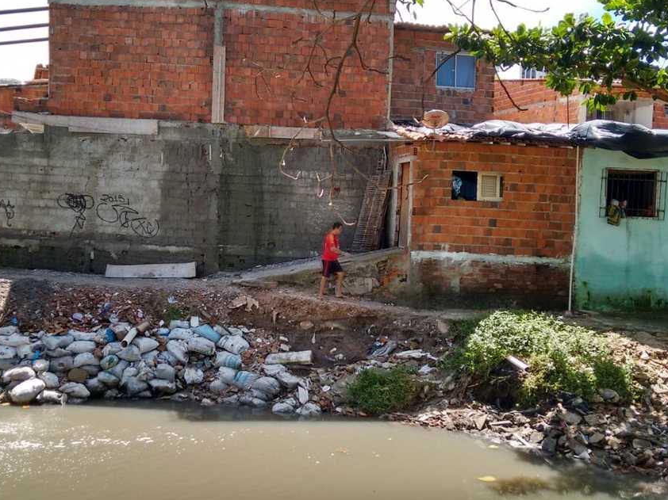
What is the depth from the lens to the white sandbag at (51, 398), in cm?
947.7
